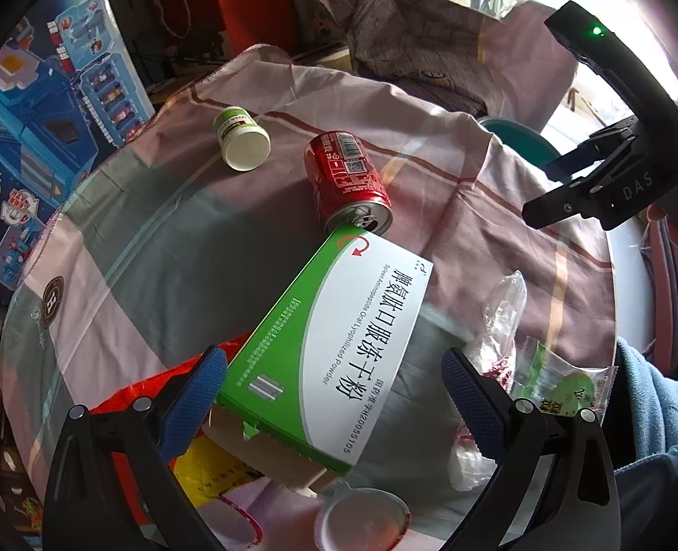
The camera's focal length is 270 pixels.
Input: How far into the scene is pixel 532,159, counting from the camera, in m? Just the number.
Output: 0.445
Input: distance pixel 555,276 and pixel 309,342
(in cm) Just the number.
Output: 23.5
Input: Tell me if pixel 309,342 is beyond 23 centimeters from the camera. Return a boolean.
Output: False
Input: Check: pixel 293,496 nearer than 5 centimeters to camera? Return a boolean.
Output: False
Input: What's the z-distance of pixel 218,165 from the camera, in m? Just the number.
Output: 0.280
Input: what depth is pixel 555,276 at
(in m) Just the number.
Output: 0.193
